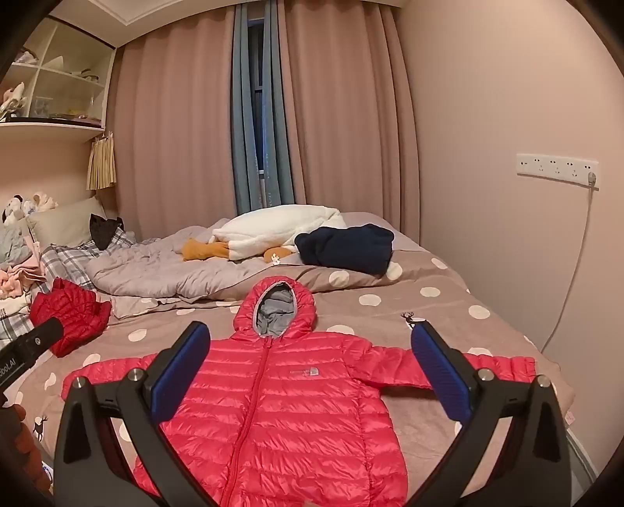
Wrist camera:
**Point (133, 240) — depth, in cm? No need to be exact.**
The range from the camera to point (133, 240) is 127 cm.

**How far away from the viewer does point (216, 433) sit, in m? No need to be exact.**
From the viewpoint of this photo, point (216, 433) is 0.25 m away.

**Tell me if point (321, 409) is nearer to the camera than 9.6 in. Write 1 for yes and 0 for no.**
0

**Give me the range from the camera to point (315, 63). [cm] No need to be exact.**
Point (315, 63) is at a depth of 116 cm.

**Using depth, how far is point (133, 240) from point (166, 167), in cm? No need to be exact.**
Point (133, 240) and point (166, 167) sit about 54 cm from each other.

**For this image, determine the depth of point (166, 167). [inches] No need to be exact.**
Relative to the camera, point (166, 167) sits at a depth of 52 in.

